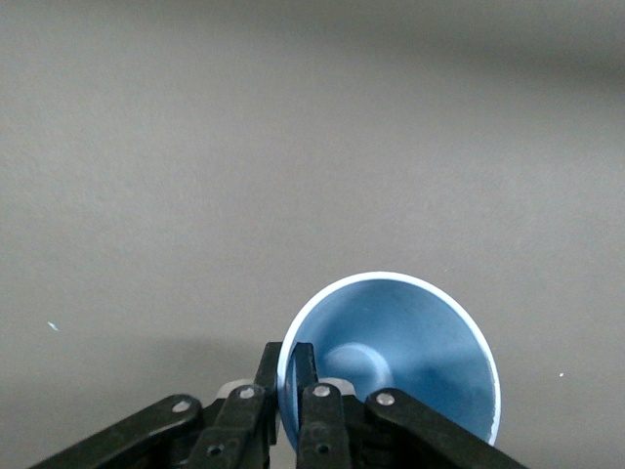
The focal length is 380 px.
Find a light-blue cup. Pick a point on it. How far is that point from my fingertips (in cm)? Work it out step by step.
Where the fingertips would meet: pixel (291, 381), depth ≈ 16.4 cm
Light-blue cup: pixel (383, 329), depth ≈ 20.0 cm
Forward = object depth - fingertip depth = 20.0 - 16.4 = 3.6 cm
Right of the fingertips ≈ 4.6 cm
Down from the fingertips ≈ -1.4 cm
Distance = √(forward² + right² + down²) = √(3.6² + 4.6² + (-1.4)²) = 6.0 cm
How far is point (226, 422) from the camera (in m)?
0.099
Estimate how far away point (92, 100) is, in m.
0.320
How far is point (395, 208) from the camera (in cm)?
34.9
